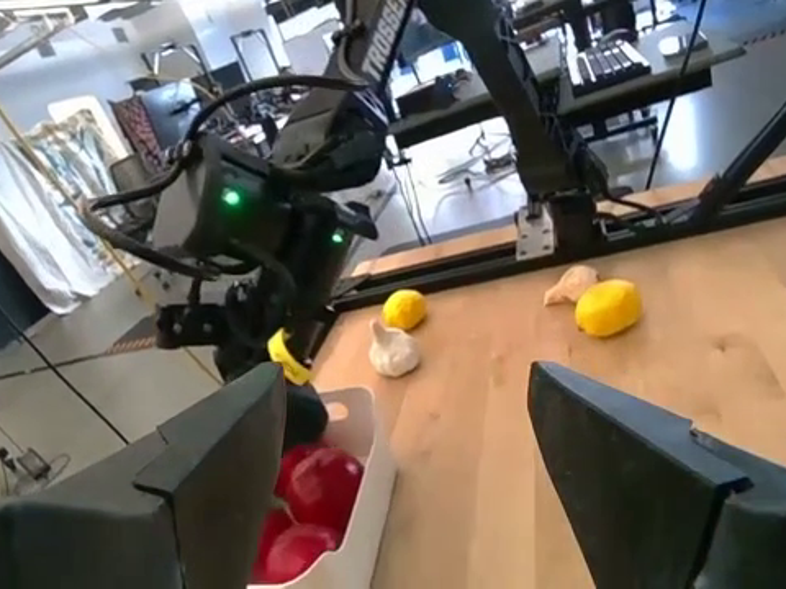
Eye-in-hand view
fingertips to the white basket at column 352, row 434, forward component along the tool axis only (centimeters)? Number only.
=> 32.5
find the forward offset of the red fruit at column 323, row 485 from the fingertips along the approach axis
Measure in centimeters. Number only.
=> 24.4
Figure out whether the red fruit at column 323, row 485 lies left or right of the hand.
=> left
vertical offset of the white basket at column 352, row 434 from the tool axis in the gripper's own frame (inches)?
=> down by 9.1
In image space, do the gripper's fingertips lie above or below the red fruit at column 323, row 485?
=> above
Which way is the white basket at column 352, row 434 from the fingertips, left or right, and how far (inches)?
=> left by 0.9
